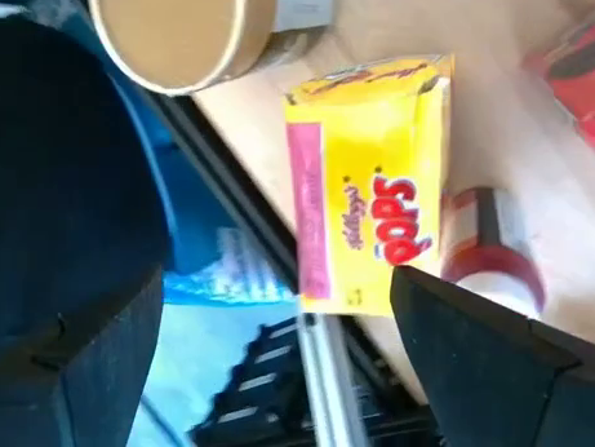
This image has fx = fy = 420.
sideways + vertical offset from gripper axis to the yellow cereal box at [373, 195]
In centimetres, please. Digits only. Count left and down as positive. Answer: [-3.7, -0.9]
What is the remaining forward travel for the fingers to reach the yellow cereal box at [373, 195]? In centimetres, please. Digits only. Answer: 4.6
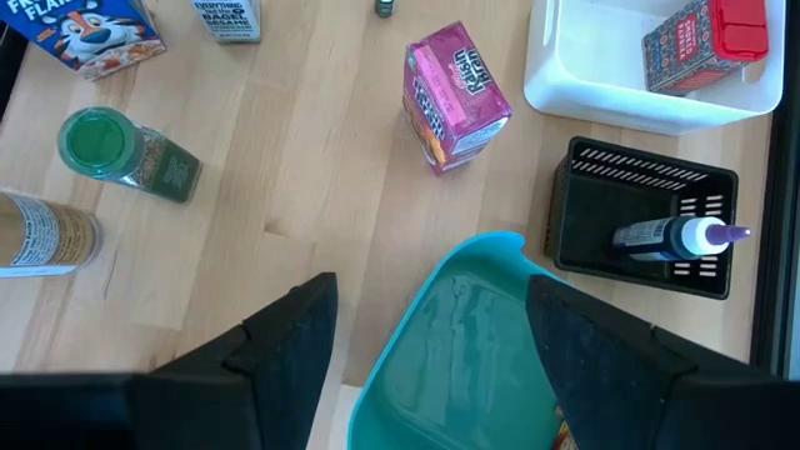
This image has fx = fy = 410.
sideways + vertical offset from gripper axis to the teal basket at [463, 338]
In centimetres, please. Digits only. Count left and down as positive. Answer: [-4.7, 16.5]
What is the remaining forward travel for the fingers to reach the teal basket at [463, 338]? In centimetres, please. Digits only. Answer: 20.4
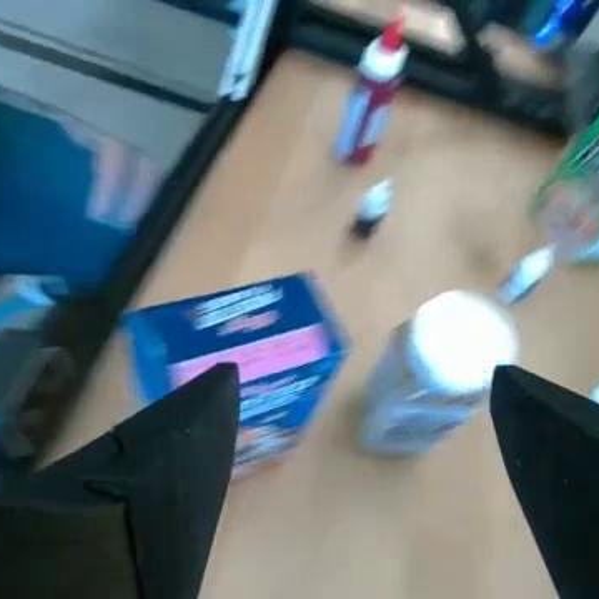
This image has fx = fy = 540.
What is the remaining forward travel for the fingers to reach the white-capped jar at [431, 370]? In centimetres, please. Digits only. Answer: 11.4
